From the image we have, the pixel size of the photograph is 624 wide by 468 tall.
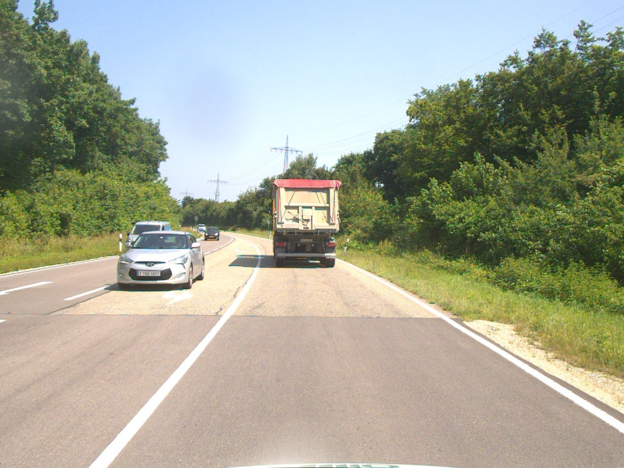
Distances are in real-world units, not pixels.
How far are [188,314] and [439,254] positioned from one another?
67.0ft

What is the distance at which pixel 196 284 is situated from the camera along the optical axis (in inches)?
667

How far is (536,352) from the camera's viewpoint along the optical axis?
8666 mm

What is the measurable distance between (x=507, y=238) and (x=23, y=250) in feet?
67.3

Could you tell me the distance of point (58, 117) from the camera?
159ft

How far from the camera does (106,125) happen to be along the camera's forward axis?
220ft

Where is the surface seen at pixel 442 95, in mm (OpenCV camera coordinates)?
(8774, -8900, 42394)

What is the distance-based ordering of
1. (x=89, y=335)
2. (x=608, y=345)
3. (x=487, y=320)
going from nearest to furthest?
(x=608, y=345), (x=89, y=335), (x=487, y=320)

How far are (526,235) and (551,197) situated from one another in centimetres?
269

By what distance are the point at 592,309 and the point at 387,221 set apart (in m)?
36.1

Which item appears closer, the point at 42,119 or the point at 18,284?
the point at 18,284

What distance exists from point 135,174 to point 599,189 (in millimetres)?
58836

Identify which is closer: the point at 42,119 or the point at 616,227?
the point at 616,227

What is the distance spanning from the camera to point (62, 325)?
9.90 m

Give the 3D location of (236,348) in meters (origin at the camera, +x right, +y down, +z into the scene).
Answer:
(-0.99, 1.42, 8.25)

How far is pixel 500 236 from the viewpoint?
2361 centimetres

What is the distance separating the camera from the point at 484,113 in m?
40.4

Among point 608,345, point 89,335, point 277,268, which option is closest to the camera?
point 608,345

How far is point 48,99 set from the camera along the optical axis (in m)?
48.2

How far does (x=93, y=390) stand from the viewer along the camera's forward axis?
6104mm

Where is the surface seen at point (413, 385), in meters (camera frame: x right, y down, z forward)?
(1.00, 1.43, 6.25)

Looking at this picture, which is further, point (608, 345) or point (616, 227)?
point (616, 227)

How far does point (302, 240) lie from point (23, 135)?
35642 mm
